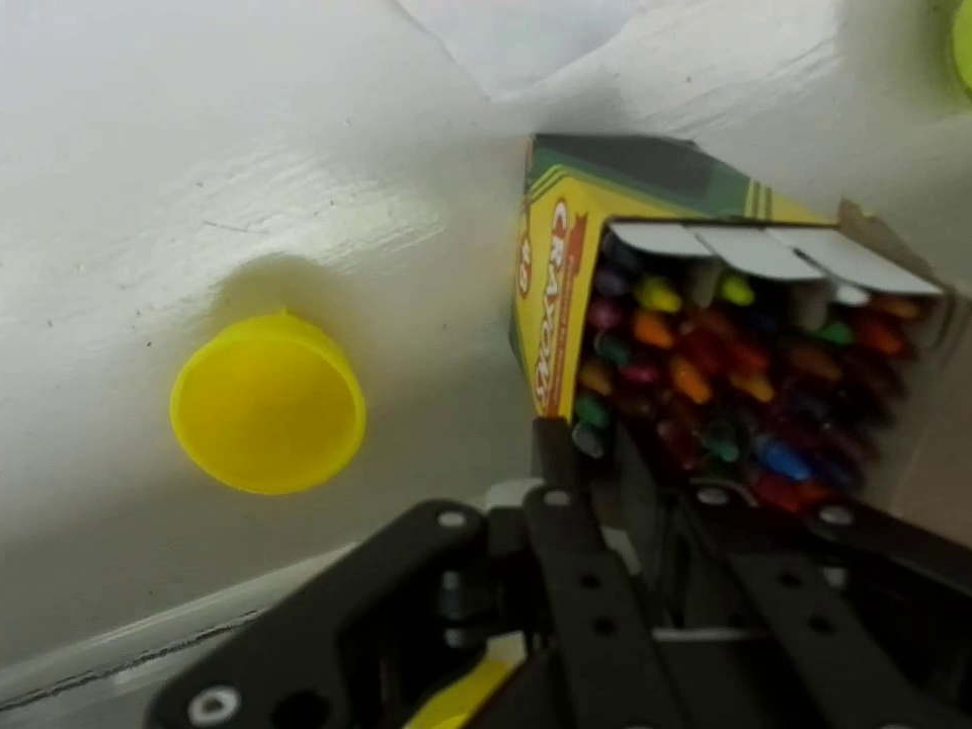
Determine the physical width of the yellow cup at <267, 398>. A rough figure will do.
61 mm
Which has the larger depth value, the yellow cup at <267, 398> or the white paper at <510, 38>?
The yellow cup
